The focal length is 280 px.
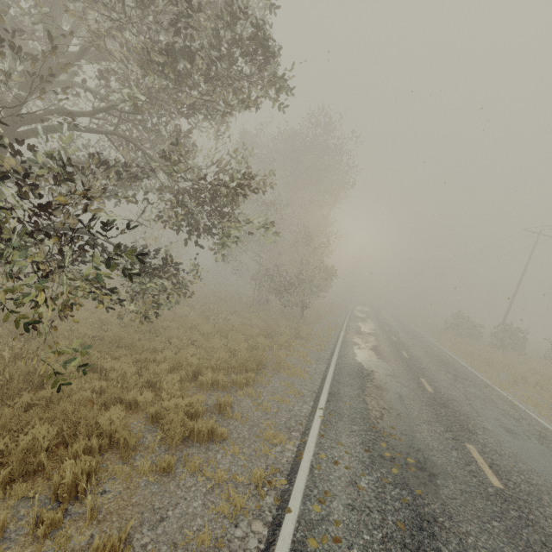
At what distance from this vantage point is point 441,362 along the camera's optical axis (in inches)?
606

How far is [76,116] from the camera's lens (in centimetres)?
754

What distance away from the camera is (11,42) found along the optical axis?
15.1 ft

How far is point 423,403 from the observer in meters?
8.92

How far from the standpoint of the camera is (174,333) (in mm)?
11977

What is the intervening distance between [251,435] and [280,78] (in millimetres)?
8091

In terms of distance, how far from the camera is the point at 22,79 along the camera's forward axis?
7055 mm

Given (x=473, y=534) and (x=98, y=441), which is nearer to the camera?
(x=473, y=534)

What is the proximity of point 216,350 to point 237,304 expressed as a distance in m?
11.7

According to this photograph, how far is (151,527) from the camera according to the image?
3662 millimetres

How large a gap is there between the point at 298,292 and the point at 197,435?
16043 mm

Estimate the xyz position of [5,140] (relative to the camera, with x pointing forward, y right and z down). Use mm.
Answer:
(4457, -4366, -2194)

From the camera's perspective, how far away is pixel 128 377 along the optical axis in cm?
705

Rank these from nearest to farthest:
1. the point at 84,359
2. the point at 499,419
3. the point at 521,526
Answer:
the point at 521,526
the point at 84,359
the point at 499,419

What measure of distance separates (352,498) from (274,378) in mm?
5132

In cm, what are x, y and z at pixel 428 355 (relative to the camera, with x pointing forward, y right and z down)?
(1650, 910, 477)

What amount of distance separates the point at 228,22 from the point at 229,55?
1.89ft

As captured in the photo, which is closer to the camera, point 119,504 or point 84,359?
point 119,504

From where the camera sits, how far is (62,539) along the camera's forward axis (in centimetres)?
323

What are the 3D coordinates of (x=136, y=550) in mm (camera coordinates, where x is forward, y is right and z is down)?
(3352, -1691, 3336)

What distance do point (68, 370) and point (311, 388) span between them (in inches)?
268

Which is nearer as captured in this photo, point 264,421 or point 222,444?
point 222,444

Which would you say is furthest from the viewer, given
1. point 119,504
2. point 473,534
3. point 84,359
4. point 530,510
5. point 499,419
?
point 499,419
